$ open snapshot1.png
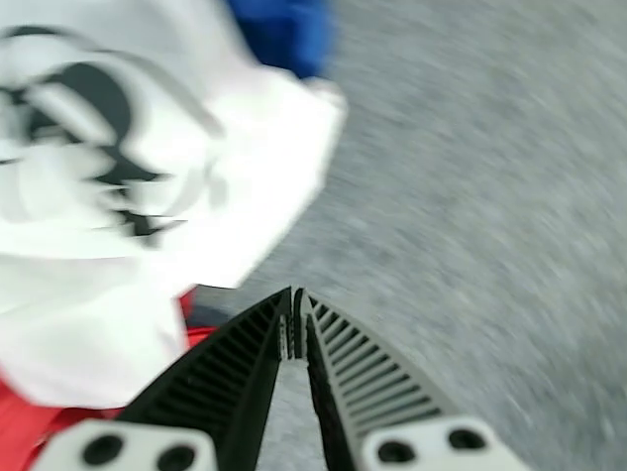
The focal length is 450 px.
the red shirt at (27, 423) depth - 22.3 cm
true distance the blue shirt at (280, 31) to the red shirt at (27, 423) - 23.4 cm
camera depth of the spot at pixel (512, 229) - 25.8 cm
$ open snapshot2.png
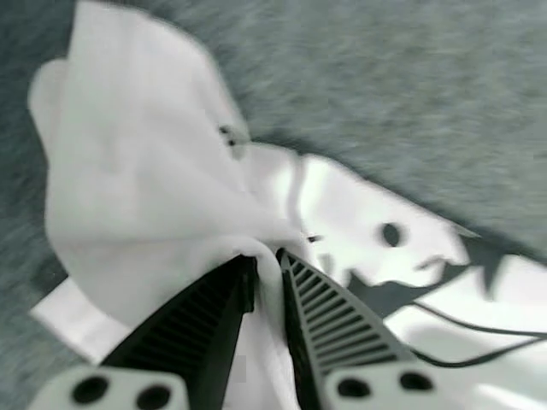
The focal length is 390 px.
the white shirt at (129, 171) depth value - 14.6 cm
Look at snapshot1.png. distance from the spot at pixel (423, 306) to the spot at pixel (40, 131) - 20.8 cm
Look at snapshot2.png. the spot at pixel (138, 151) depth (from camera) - 14.6 cm
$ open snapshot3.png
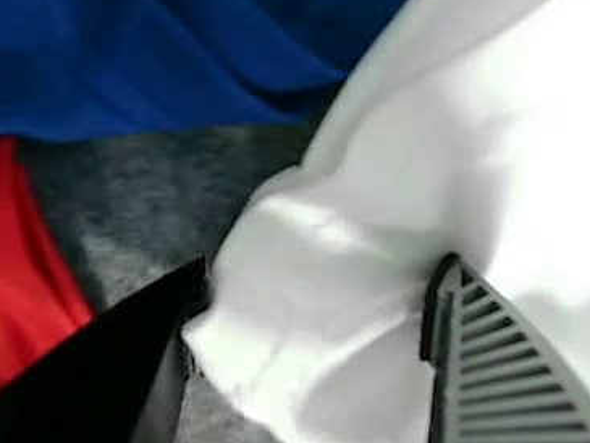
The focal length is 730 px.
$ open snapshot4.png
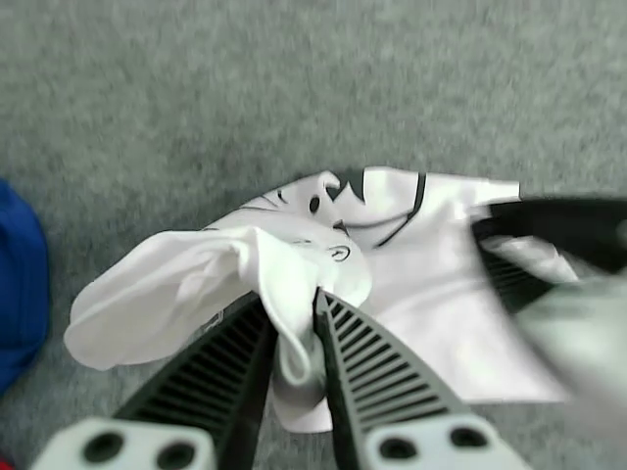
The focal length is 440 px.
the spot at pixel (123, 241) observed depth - 27.3 cm
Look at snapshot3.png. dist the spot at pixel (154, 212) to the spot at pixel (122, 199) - 0.6 cm
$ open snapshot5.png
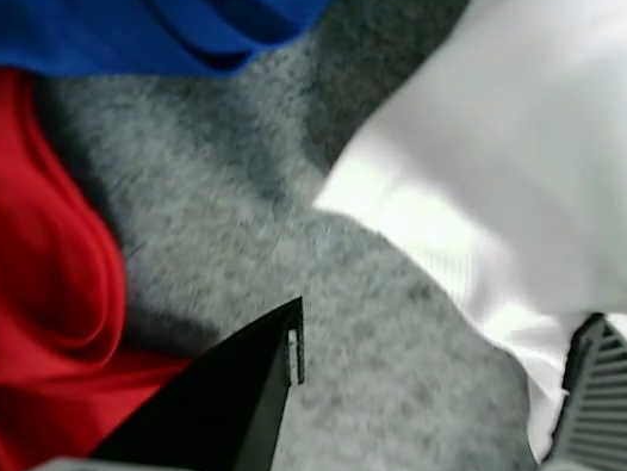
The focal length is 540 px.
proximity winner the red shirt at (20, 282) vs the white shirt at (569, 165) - The white shirt
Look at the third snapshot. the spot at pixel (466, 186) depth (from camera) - 11.7 cm
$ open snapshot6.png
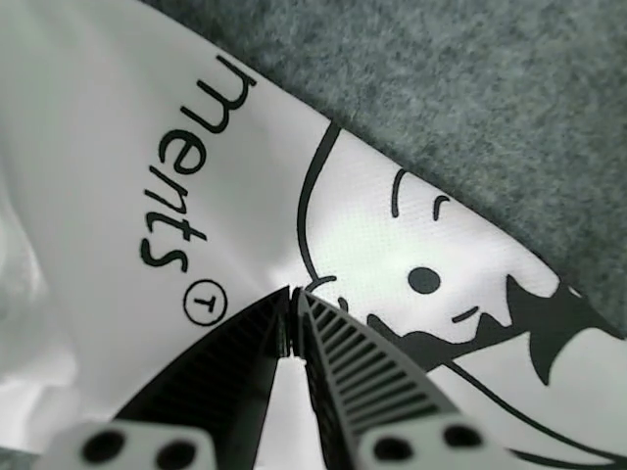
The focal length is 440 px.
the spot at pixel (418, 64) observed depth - 13.3 cm
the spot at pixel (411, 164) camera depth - 14.1 cm
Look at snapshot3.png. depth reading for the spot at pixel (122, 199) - 11.6 cm
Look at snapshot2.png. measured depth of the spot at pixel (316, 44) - 14.7 cm
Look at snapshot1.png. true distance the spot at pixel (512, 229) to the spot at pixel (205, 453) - 23.2 cm
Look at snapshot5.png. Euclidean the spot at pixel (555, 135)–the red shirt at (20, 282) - 13.1 cm
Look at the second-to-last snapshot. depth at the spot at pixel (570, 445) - 8.1 cm
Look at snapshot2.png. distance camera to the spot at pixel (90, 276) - 15.2 cm
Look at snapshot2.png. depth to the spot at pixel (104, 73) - 14.5 cm
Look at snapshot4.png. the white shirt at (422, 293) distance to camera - 24.2 cm
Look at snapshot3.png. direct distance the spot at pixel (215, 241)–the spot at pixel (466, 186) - 4.1 cm
